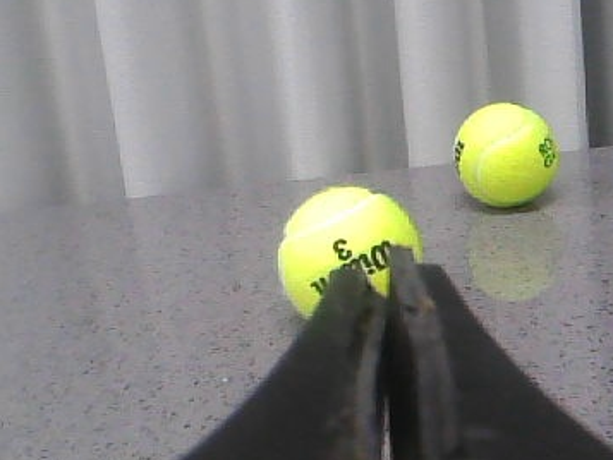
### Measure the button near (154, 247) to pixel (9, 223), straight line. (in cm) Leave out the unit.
not visible

### is pixel (529, 194) closer than 20 centimeters to the camera
nope

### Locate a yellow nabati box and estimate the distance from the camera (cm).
can't see any yellow nabati box

### Where in the image can you see a tennis ball?
(347, 249)

### What is the distance between the camera and pixel (177, 206) (cm)? Leave out the unit.
66.6

